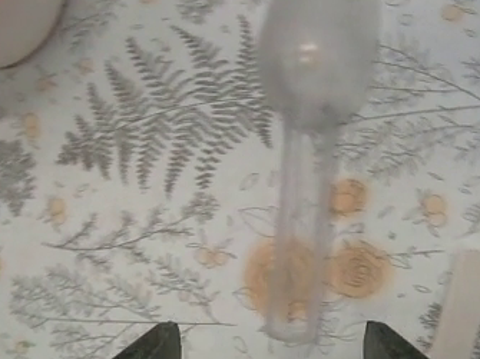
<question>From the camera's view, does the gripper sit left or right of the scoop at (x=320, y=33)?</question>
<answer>left</answer>
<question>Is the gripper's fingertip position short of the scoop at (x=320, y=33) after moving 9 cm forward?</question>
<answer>yes</answer>
